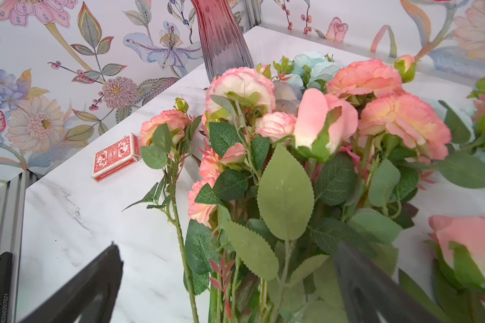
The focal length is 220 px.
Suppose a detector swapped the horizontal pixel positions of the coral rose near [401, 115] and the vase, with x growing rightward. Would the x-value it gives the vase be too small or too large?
too large
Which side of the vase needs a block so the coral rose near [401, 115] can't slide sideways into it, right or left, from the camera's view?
right
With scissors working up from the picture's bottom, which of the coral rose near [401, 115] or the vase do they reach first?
the coral rose
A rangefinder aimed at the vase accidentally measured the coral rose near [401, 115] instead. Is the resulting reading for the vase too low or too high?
too low
